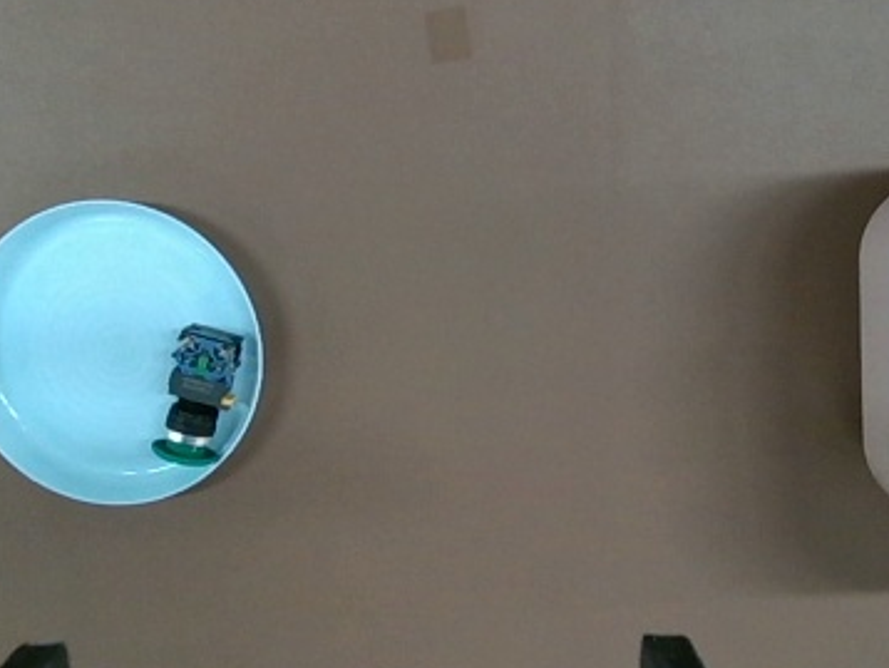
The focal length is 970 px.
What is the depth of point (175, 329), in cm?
58.0
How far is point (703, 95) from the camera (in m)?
0.550
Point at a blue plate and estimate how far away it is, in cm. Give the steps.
Position in the image: (80, 296)
Opposite edges: (110, 202), (110, 502)
Size in pixels = 502 - 202 = 300 px
Actual size ~ 18.2 cm
Distance from the camera = focal length * actual size / size in pixels = 970 * 18.2 / 300 = 58.8 cm
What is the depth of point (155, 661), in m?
0.613
